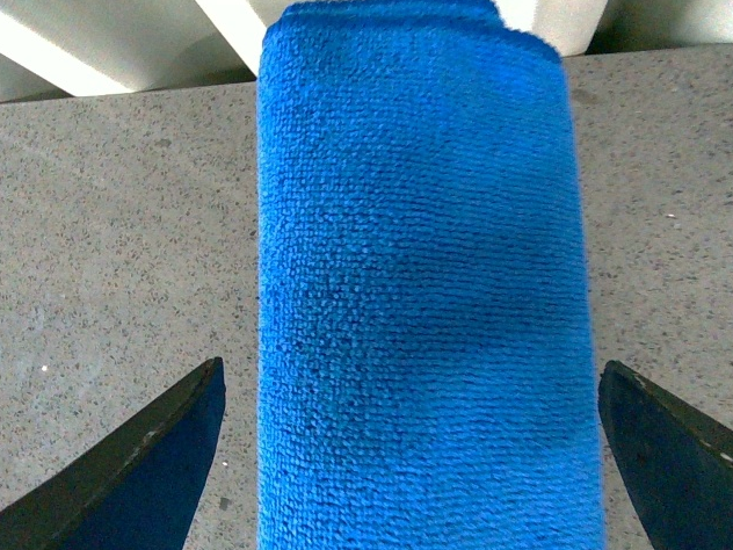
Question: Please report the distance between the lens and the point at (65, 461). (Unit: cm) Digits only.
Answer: 30.5

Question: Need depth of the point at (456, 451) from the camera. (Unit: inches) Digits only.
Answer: 4.5

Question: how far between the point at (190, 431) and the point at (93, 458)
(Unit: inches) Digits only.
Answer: 0.7

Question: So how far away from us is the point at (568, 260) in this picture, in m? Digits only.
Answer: 0.134

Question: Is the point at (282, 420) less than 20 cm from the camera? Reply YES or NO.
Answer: YES

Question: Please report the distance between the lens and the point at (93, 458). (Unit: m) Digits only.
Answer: 0.068

